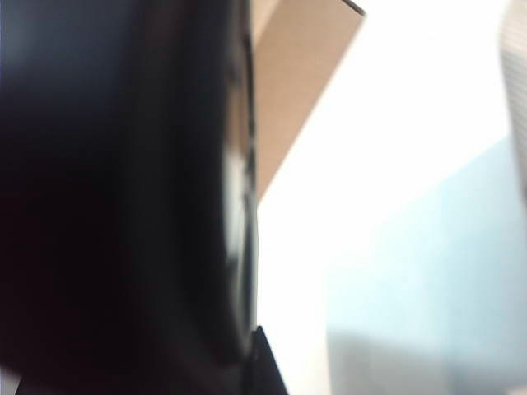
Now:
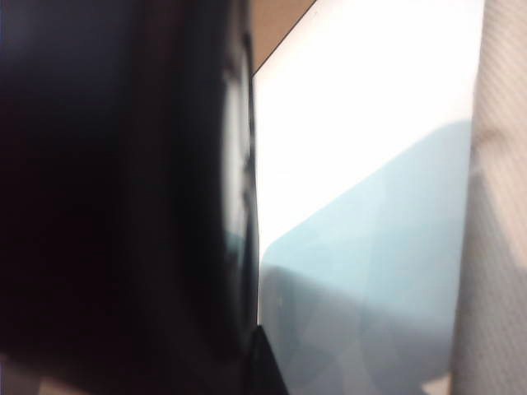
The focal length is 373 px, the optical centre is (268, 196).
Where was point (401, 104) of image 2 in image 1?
[441, 150]
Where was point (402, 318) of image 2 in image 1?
[490, 369]
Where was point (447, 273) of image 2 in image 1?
out of view
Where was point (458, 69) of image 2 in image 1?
[490, 110]
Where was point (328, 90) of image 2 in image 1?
[366, 147]
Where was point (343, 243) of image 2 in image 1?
[413, 297]
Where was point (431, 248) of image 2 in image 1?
[505, 292]
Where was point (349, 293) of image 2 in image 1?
[430, 348]
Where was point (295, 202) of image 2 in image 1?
[356, 259]
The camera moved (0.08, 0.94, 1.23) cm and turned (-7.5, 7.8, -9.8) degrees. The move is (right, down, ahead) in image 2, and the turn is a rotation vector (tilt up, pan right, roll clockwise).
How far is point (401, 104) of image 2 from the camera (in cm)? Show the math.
In image 1: (441, 150)
Lens distortion: small
Without the rotation = (441, 150) rotated by (7.5, -7.8, 9.8) degrees = (395, 129)
Shift in y = 129 − 104 = 25 px
Pixels from centre = 129 − 196 = -67 px
Depth = (focal length × move down − pixels from centre × move ahead) / shift = (373 × 0.94 − (-67) × 1.23) / 25 = (350.62 − (-82.41)) / 25 = 433.03 / 25 = 17.3 cm
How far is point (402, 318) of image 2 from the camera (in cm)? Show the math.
In image 1: (490, 369)
Lens distortion: small
Without the rotation = (490, 369) rotated by (7.5, -7.8, 9.8) degrees = (392, 331)
Shift in y = 331 − 318 = 13 px
Pixels from centre = 331 − 196 = 135 px
Depth = (focal length × move down − pixels from centre × move ahead) / shift = (373 × 0.94 − 135 × 1.23) / 13 = (350.62 − 166.05) / 13 = 184.57 / 13 = 14.2 cm
